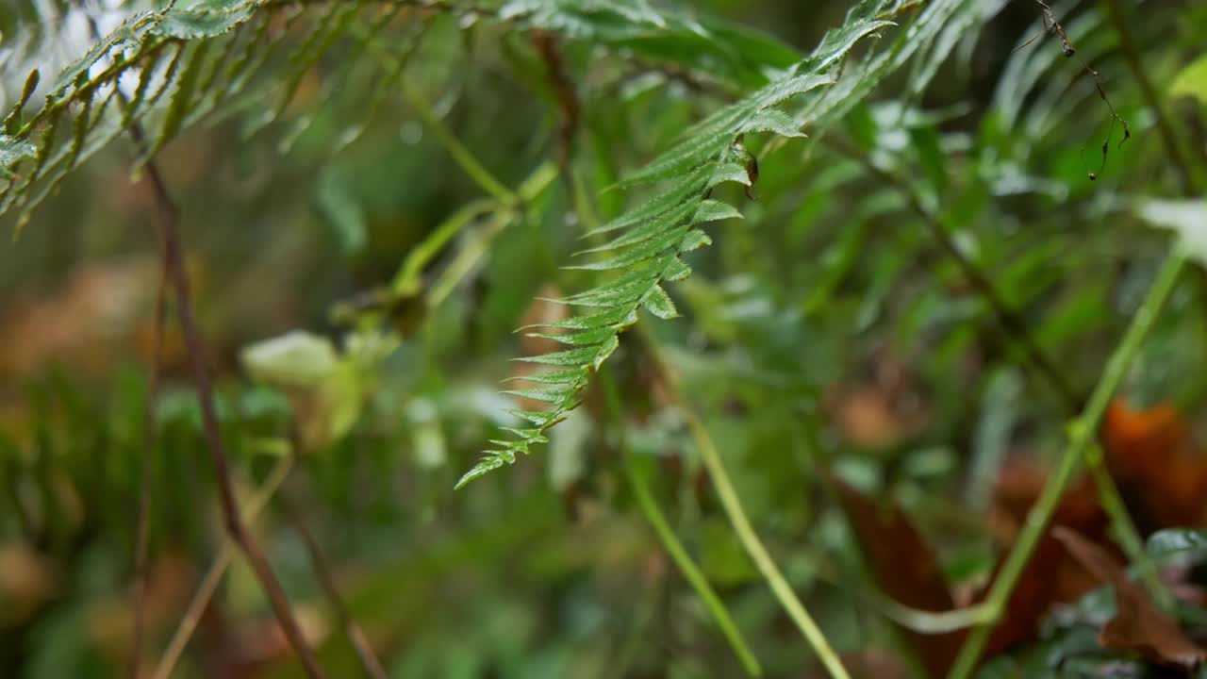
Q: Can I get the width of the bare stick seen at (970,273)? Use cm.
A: 0.6cm
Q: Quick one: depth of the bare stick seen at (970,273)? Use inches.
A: 23.8in
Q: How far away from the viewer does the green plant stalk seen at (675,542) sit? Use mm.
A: 559mm
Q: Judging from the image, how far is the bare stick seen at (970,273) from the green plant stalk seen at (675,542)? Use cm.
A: 16.7cm
